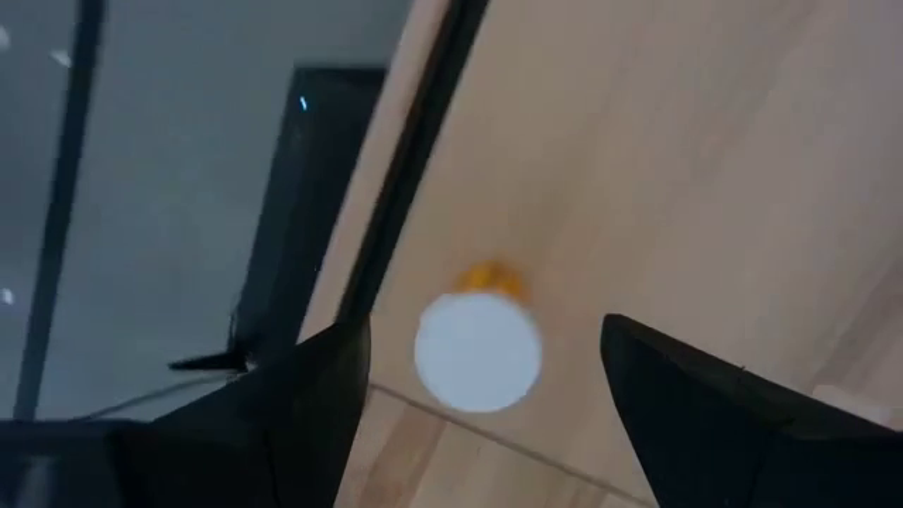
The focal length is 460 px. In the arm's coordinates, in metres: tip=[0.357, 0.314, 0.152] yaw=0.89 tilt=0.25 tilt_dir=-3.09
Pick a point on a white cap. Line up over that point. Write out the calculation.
White cap: at (477, 345)
Going straight down, the gripper lands at: (509, 290)
Offset right in the picture ≈ -0.011 m
Offset up in the picture ≈ -0.019 m
Picture right, in the arm's axes = (cos(yaw), sin(yaw)) = (cos(0.89), sin(0.89)) = (0.629, 0.777)
Picture up, in the arm's axes = (-sin(yaw), cos(yaw)) = (-0.777, 0.629)
Move = offset right · picture right + offset up · picture up = -0.011 · (0.629, 0.777) + (-0.019) · (-0.777, 0.629) = (0.008, -0.020) m
New position = tip + move = (0.357, 0.314) + (0.008, -0.020) = (0.365, 0.294) m
Distance to move = √(0.008² + (-0.020)²) = 0.022 m
Lined up already (within 0.02 m)? 0.022 ≥ 0.02, so no
